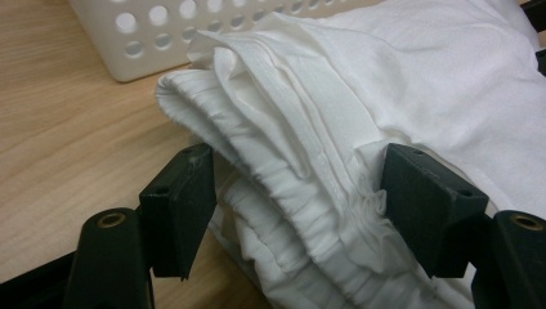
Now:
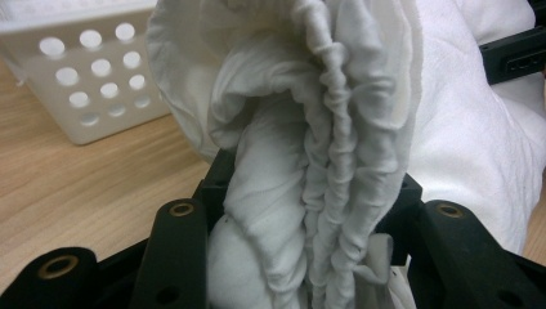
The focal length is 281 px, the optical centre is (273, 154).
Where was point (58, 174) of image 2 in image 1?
[100, 111]
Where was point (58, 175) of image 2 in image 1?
[101, 113]
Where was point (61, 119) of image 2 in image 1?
[105, 46]
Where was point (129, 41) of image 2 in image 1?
out of view
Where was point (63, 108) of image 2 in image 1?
[109, 32]
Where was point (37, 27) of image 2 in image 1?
out of view
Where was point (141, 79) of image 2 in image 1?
[192, 4]
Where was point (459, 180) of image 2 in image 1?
out of view
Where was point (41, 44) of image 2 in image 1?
out of view
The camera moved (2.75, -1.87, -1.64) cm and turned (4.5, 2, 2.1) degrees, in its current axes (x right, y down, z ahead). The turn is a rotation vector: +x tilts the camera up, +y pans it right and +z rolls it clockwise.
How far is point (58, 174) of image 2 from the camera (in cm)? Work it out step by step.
In image 1: (100, 111)
Lens distortion: small
With the camera's turn undone = (100, 111) rotated by (-4.5, -2, -2.1) degrees = (87, 139)
Disparity in y = 139 − 174 = -35 px
Pixels from centre = 139 − 154 = -15 px
Depth = (focal length × move down − pixels from centre × move ahead) / disparity = (281 × (-1.87) − (-15) × (-1.64)) / (-35) = (-525.47 − 24.6) / (-35) = -550.07 / (-35) = 15.7 cm
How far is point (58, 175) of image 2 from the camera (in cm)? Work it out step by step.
In image 1: (101, 113)
Lens distortion: small
With the camera's turn undone = (101, 113) rotated by (-4.5, -2, -2.1) degrees = (88, 141)
Disparity in y = 141 − 175 = -34 px
Pixels from centre = 141 − 154 = -13 px
Depth = (focal length × move down − pixels from centre × move ahead) / disparity = (281 × (-1.87) − (-13) × (-1.64)) / (-34) = (-525.47 − 21.32) / (-34) = -546.79 / (-34) = 16.1 cm
